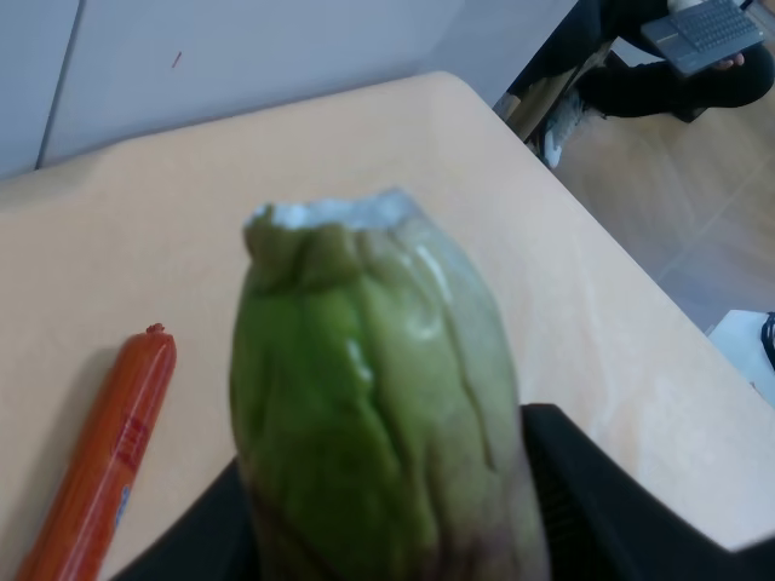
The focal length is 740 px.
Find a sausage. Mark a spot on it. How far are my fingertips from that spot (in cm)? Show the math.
Where the fingertips would meet: pixel (413, 463), depth ≈ 12.0 cm
Sausage: pixel (68, 551), depth ≈ 28.5 cm
Forward = object depth - fingertip depth = 28.5 - 12.0 = 16.5 cm
Right of the fingertips ≈ -12.7 cm
Down from the fingertips ≈ 7.1 cm
Straight-line distance = √(forward² + right² + down²) = √(16.5² + (-12.7)² + 7.1²) = 22.0 cm
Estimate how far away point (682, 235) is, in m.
2.314
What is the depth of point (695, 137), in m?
2.868
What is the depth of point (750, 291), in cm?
231.5
